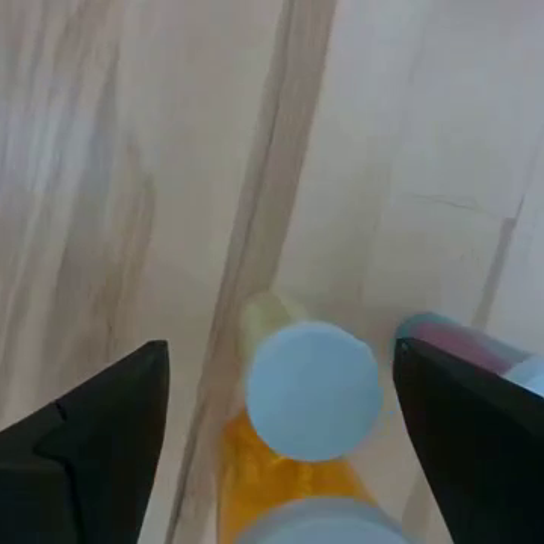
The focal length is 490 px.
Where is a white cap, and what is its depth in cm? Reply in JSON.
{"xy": [315, 395], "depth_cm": 9.1}
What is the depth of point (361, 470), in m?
0.16
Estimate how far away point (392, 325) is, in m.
0.16
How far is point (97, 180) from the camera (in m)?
0.14
